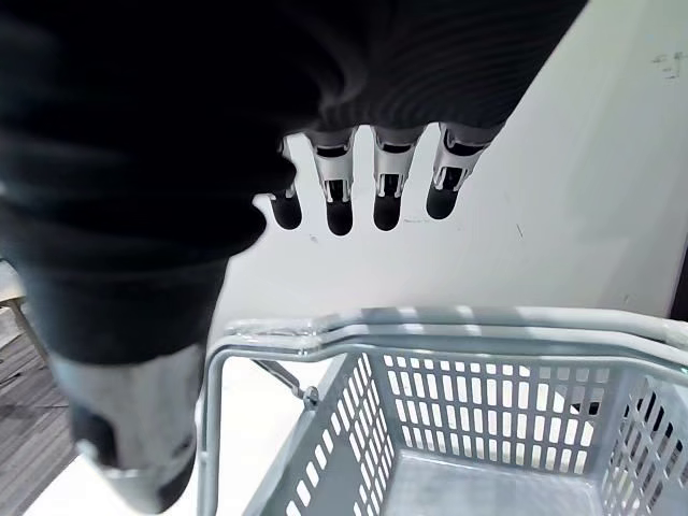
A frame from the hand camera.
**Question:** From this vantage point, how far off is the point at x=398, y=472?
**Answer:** 0.395 metres.

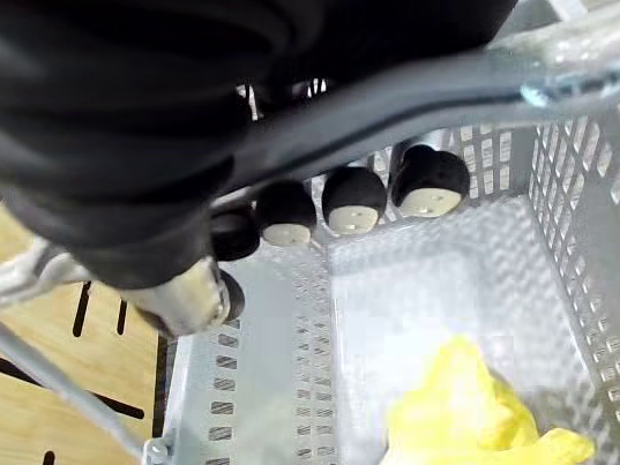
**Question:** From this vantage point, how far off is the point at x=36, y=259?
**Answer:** 0.114 metres.

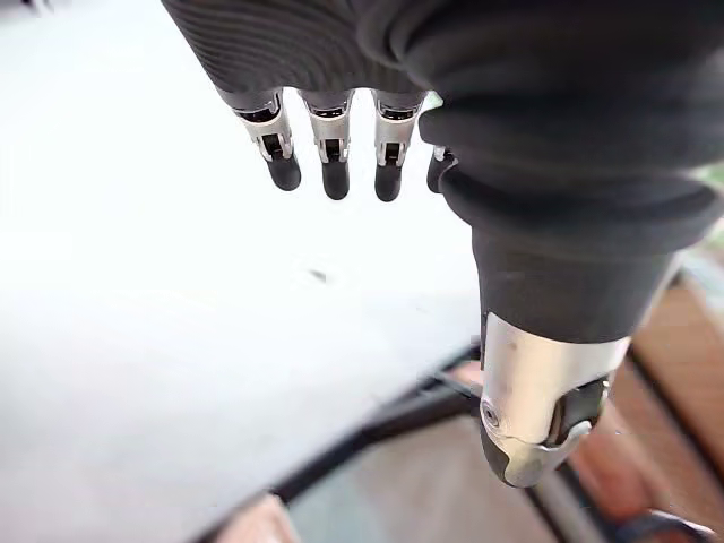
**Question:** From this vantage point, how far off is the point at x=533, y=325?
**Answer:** 0.081 metres.

